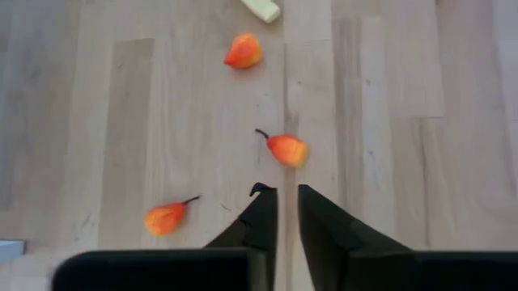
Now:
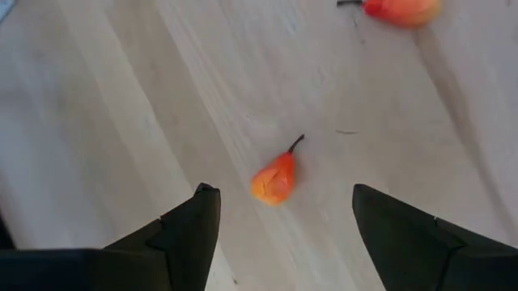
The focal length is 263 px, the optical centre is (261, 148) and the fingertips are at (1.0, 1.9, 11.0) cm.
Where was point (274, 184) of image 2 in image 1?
[163, 220]
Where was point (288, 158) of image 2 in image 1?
[181, 207]
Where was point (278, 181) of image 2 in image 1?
[168, 219]
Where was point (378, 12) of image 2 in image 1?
[273, 147]
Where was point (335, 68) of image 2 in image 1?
[238, 165]
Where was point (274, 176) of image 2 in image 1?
[167, 214]
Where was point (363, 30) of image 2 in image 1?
[262, 152]
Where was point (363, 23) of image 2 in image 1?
[263, 148]
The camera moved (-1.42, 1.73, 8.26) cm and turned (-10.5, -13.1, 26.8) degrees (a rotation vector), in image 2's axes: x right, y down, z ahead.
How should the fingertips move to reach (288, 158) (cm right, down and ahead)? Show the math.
Match in image 1: (181, 207)
Lens distortion: small
With the camera's turn undone = (181, 207) rotated by (10.5, 13.1, -26.8) degrees = (265, 173)
Parallax in x = 265 − 288 = -23 px
Pixels from centre = 265 − 261 = 4 px
Depth = (focal length × move right − pixels from centre × move ahead) ÷ parallax = (263 × (-1.42) − 4 × 8.26) ÷ (-23) = (-373.46 − 33.04) ÷ (-23) = -406.5 ÷ (-23) = 17.7 cm
Right of the camera = (x − centre x) × depth ÷ focal length = (288 − 261) × 17.7 ÷ 263 = 1.8 cm
Down from the camera = (y − centre y) × depth ÷ focal length = (158 − 148) × 17.7 ÷ 263 = 0.7 cm
Offset = (right, down, depth) − fingertips = (1.8, 0.7, 17.7) − (1.0, 1.9, 11.0) = (0.8, -1.2, 6.7) cm
Would the fingertips close on that exact spot? no
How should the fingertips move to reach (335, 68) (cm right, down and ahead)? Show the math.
Match in image 1: (238, 165)
Lens distortion: small
With the camera's turn undone = (238, 165) rotated by (10.5, 13.1, -26.8) degrees = (295, 113)
Parallax in y = 113 − 68 = 45 px
Pixels from centre = 113 − 148 = -35 px
Depth = (focal length × move down − pixels from centre × move ahead) ÷ parallax = (263 × 1.73 − (-35) × 8.26) ÷ 45 = (454.99 − (-289.1)) ÷ 45 = 744.09 ÷ 45 = 16.5 cm
Right of the camera = (x − centre x) × depth ÷ focal length = (335 − 261) × 16.5 ÷ 263 = 4.6 cm
Down from the camera = (y − centre y) × depth ÷ focal length = (68 − 148) × 16.5 ÷ 263 = -5.0 cm
Offset = (right, down, depth) − fingertips = (4.6, -5.0, 16.5) − (1.0, 1.9, 11.0) = (3.6, -6.9, 5.5) cm
Would the fingertips close on that exact spot? no
